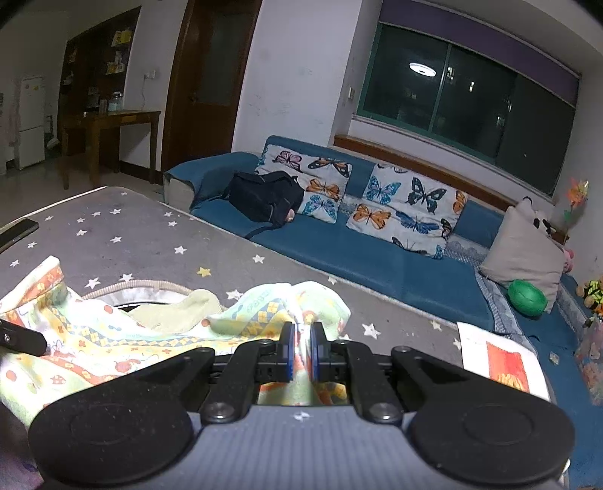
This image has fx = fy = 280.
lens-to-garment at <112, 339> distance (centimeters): 19.1
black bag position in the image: <263, 199>
